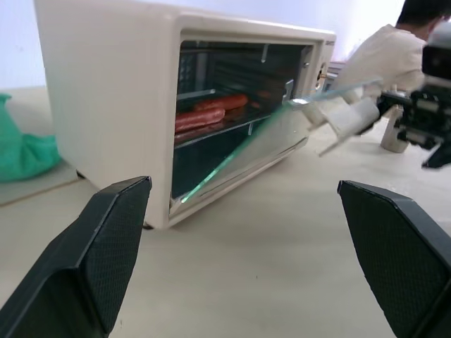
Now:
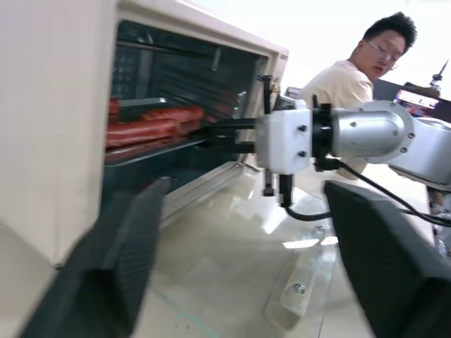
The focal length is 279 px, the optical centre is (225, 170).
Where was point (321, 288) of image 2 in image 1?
hidden
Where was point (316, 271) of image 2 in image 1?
hidden
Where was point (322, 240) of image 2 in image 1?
hidden
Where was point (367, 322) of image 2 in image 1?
on the gripper
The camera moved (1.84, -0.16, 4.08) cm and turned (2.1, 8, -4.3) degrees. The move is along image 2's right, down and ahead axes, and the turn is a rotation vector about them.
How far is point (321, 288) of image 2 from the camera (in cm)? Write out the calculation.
In image 1: hidden, so can't triangulate
Depth by eye ≈ 28.4 cm
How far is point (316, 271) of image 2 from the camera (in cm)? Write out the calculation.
In image 1: hidden, so can't triangulate
Depth by eye ≈ 30.5 cm
